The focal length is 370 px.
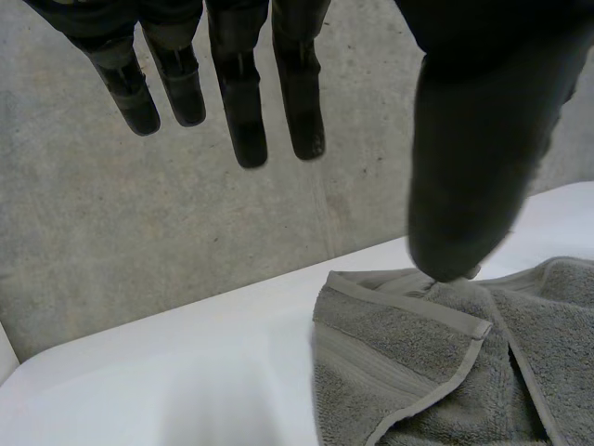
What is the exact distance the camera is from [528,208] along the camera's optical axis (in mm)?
763

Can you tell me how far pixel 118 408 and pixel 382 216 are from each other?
54.9cm

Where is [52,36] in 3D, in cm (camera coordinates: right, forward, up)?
(-36.8, 54.1, 28.4)

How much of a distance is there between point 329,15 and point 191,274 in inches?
20.63

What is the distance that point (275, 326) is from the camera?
0.524m

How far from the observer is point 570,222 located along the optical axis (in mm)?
660

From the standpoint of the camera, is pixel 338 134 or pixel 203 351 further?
pixel 338 134

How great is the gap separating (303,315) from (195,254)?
23.8 centimetres

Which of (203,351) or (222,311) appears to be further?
(222,311)

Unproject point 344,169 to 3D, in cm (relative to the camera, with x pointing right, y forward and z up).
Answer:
(9.0, 70.0, 10.8)

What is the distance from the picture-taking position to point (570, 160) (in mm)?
848

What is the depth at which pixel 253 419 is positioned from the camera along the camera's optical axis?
36.5 cm

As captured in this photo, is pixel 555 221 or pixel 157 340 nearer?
pixel 157 340

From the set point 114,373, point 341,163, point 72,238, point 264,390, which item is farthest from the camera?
point 341,163

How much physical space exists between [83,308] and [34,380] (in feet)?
0.430

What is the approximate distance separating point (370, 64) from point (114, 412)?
26.44 inches

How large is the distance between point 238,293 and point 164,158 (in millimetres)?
267

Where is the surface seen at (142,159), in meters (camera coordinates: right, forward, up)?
(-0.258, 0.602, 0.111)

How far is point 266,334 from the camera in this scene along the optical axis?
1.660 ft

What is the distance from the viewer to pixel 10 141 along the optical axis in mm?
548

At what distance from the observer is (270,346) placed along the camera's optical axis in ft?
1.568

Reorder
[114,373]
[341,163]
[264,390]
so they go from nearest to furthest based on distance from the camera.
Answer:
[264,390] → [114,373] → [341,163]

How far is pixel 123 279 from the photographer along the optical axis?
0.625 m
